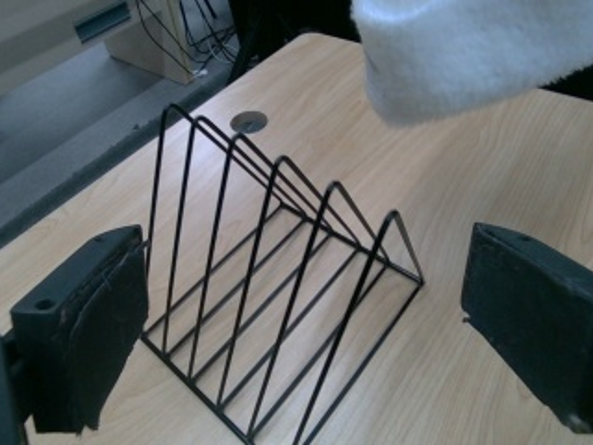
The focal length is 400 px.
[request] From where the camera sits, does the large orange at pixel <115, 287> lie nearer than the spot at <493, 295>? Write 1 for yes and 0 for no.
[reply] not in the image
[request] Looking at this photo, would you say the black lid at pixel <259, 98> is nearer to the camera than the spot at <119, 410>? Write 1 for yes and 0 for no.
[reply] not visible
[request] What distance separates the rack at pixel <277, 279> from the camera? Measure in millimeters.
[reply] 366 millimetres
